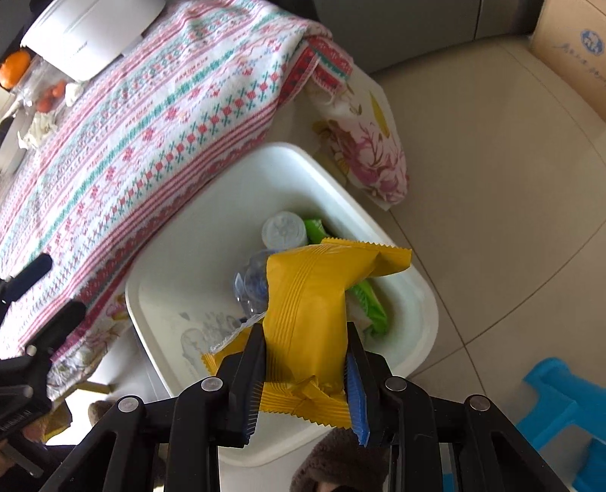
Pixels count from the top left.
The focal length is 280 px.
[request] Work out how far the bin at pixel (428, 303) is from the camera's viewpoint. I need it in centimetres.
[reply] It's 18.3 centimetres away.
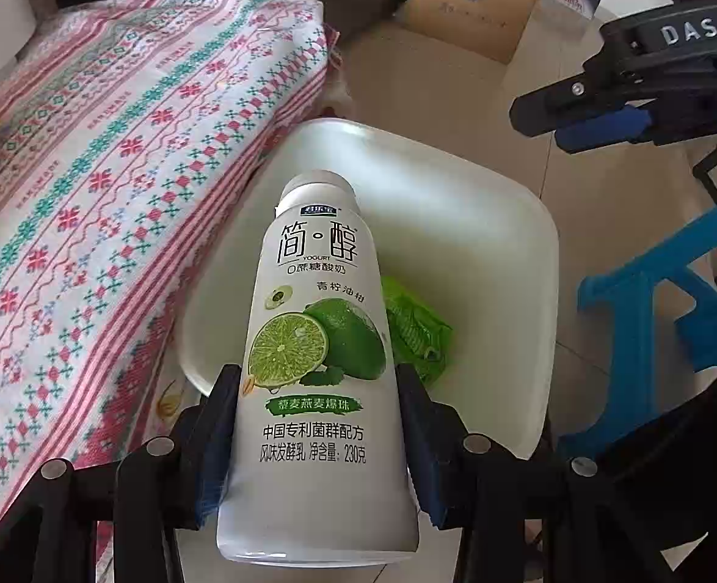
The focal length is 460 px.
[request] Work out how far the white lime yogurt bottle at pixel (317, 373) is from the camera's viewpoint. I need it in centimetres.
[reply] It's 8.7 centimetres away.
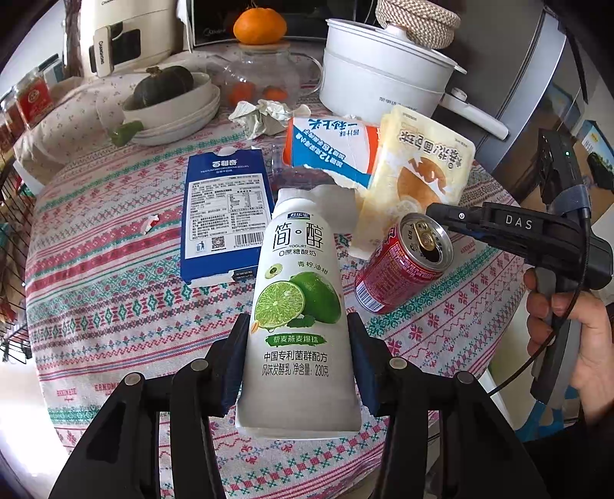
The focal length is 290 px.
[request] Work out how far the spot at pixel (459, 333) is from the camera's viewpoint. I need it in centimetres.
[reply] It's 20.7 centimetres away.
